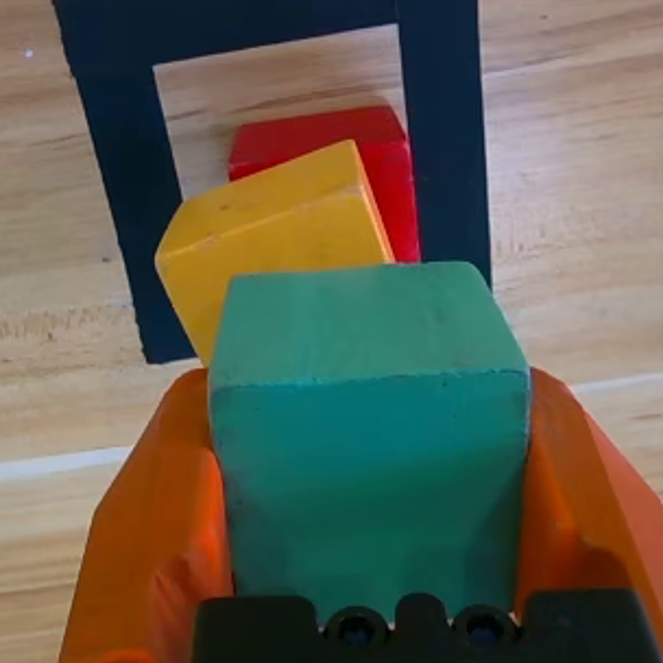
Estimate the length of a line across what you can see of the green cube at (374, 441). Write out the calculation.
Actual size: about 4.3 cm
Opposite edges: (215, 448), (529, 435)
Apparent size = sqrt((529 - 215)^2 + (448 - 435)^2) = 314 px
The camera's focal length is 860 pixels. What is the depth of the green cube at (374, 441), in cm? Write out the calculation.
Distance = focal length * actual size / apparent size = 860 * 4.3 / 314 = 11.8 cm
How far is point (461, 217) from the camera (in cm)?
23.5
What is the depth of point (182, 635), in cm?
9.6
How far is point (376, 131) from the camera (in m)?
0.20
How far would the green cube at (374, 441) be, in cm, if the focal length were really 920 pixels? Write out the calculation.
Distance = focal length * actual size / apparent size = 920 * 4.3 / 314 = 12.6 cm
